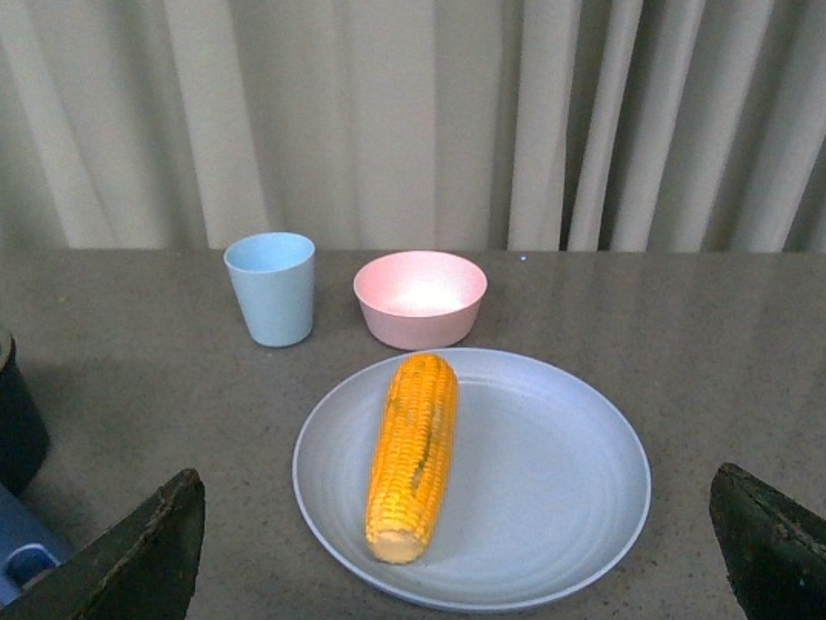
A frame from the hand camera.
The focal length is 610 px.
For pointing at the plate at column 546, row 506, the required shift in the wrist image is down.
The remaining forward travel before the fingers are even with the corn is 0.209 m.
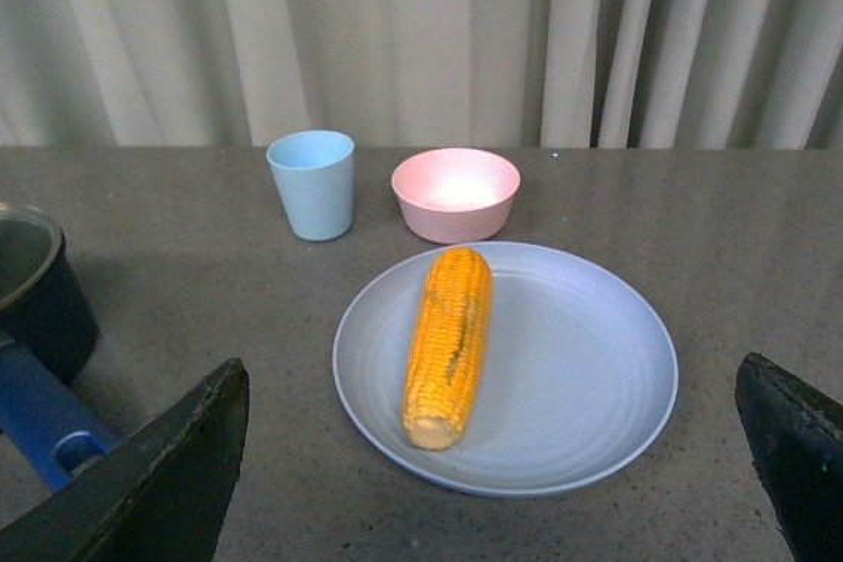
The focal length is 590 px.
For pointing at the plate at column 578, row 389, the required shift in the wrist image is down.
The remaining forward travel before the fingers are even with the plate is 0.214 m.
